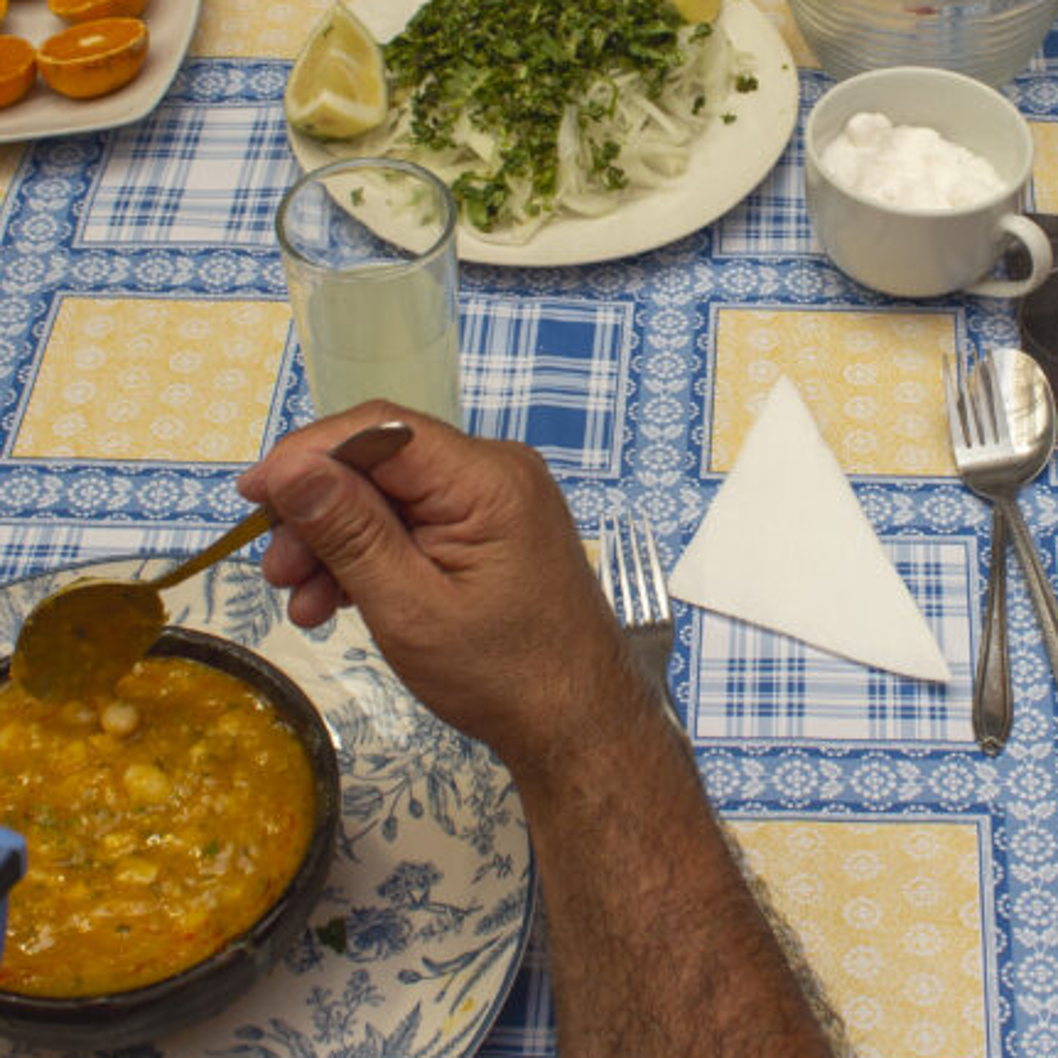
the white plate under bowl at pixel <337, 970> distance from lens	746 millimeters
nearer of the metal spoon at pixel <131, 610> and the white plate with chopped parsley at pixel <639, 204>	The metal spoon
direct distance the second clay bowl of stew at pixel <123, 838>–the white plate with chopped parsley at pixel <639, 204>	404 millimeters
